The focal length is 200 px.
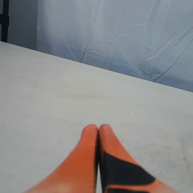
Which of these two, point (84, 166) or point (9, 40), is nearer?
point (84, 166)

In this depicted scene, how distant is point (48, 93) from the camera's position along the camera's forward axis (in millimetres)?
478

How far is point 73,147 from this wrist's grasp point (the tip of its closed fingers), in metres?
0.247

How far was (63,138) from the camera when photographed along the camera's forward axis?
0.369m

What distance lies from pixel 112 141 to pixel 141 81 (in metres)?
0.593

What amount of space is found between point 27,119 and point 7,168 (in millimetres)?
110

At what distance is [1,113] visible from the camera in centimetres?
38.5

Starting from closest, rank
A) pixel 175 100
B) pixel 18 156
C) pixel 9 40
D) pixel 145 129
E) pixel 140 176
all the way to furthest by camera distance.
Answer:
pixel 140 176
pixel 18 156
pixel 145 129
pixel 175 100
pixel 9 40

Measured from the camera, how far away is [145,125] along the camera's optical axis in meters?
0.460

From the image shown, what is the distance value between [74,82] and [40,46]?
0.973ft

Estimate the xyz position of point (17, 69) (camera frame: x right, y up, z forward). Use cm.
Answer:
(-21.6, 7.3, 54.0)

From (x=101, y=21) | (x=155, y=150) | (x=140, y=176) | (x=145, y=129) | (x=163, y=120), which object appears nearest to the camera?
(x=140, y=176)

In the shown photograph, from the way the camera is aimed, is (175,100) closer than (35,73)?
No

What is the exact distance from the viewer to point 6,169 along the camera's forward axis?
0.293 meters

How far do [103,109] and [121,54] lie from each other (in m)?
0.312

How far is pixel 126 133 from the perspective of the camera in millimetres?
421

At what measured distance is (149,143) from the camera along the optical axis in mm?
412

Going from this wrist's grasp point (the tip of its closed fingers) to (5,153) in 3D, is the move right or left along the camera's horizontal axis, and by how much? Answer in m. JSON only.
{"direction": "left", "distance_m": 0.143}

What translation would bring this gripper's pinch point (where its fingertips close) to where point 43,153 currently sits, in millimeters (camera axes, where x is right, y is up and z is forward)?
(-88, -67, 209)

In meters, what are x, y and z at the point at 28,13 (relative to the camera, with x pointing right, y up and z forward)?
(-0.243, 0.296, 0.701)

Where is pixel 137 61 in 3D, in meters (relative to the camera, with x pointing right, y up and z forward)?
(0.152, 0.128, 0.724)

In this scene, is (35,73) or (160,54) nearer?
(35,73)

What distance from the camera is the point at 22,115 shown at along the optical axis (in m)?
0.394

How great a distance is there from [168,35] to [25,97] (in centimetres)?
50.1

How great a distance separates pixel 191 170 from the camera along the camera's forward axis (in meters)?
0.376

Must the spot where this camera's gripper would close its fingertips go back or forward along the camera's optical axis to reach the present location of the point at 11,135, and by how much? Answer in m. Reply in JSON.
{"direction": "forward", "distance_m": 0.226}

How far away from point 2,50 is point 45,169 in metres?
0.459
